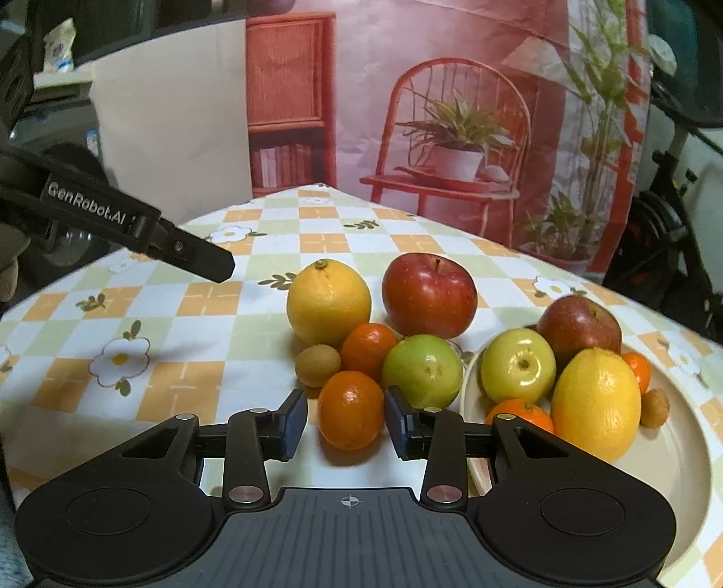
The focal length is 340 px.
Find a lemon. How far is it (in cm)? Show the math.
Location: (330, 299)
Opposite edges: (293, 330), (359, 275)
Size in pixels = sqrt((359 - 293)^2 + (330 - 275)^2) = 86 px
Real size ≈ 5.4 cm
Depth = focal length * real size / size in pixels = 340 * 5.4 / 86 = 21.3 cm
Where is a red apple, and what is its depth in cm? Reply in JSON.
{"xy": [428, 292], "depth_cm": 21.1}
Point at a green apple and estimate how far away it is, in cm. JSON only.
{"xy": [518, 360], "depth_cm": 16.7}
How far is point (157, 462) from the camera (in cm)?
6.1
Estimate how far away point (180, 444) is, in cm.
7.0
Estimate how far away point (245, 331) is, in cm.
24.9
